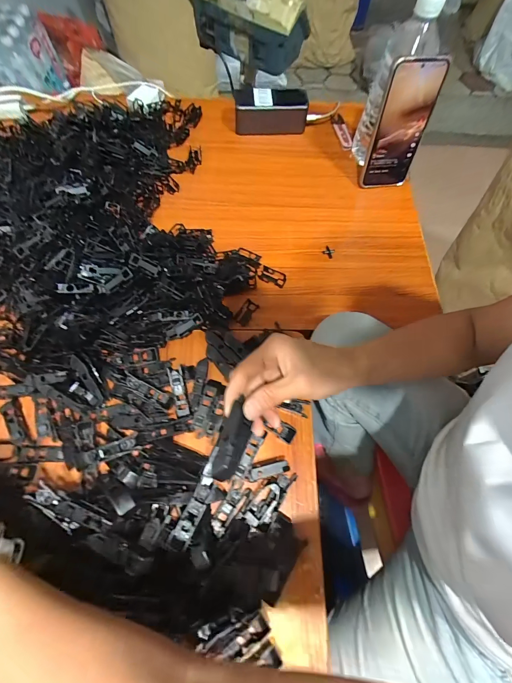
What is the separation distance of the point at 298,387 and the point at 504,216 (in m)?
0.617

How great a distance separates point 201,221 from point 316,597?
0.508 m

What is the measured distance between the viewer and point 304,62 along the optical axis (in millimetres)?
1796

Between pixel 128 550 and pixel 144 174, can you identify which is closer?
pixel 128 550

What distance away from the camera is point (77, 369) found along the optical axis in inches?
13.99

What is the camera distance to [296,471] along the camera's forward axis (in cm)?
36.0

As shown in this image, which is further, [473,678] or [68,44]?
[68,44]

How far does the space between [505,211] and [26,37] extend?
1477 mm

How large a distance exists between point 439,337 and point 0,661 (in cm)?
42.5

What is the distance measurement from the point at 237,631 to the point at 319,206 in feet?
1.821

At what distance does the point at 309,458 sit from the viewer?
37.0cm

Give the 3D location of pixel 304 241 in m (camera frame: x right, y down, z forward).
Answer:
(0.076, -0.157, 0.482)

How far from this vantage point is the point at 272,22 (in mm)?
614

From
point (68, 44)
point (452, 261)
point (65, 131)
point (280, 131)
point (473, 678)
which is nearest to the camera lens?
point (473, 678)

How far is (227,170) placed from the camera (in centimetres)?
53.6

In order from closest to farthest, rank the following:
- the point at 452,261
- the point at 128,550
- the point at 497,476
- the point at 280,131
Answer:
the point at 497,476, the point at 128,550, the point at 280,131, the point at 452,261

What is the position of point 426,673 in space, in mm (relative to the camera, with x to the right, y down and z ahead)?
(203, 395, 366)

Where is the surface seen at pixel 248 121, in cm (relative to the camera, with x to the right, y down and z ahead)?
(-1.3, -39.2, 54.8)

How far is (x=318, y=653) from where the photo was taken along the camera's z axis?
0.299 m

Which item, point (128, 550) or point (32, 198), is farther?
point (32, 198)

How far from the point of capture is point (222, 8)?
664 mm

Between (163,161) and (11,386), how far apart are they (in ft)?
1.326

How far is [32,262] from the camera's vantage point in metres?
0.419
